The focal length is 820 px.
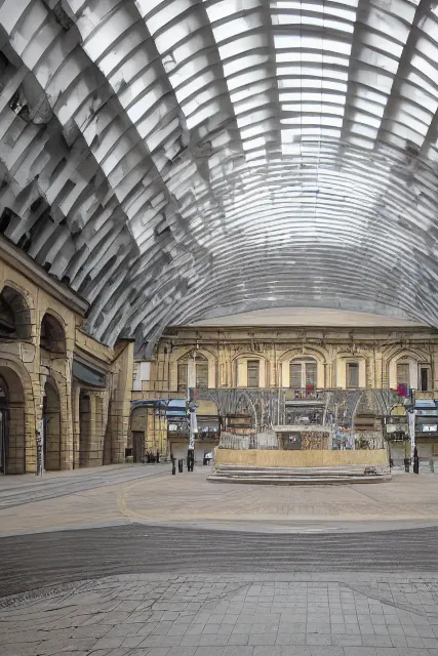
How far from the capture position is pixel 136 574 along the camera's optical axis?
8.65 m

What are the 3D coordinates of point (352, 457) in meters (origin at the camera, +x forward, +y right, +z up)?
(32.58, 5.33, -5.19)

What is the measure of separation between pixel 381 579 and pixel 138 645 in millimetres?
3238

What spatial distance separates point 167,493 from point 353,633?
16.1 metres

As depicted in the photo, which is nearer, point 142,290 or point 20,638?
point 20,638

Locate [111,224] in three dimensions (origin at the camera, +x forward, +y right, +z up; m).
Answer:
(37.45, -4.93, 4.72)

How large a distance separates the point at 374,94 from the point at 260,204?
16.8 metres

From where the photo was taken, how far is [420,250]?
49.2 m

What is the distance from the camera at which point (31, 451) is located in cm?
3250

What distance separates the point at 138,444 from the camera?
219 feet

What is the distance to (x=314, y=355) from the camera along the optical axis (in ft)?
230

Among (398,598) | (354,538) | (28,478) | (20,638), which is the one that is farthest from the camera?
(28,478)

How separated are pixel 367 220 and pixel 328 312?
2432 centimetres

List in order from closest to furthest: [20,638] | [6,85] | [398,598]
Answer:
[20,638]
[398,598]
[6,85]

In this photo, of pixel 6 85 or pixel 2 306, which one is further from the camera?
pixel 2 306

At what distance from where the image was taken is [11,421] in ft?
108

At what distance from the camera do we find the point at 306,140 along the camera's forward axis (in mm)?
40970

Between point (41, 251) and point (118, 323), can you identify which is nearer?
point (41, 251)

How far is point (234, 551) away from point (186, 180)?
31.2 meters

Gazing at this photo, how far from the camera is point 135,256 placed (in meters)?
43.0

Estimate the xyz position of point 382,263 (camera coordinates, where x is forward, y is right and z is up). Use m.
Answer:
(58.58, 11.69, 4.59)

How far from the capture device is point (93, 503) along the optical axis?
1828 cm

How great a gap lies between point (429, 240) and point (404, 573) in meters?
39.0
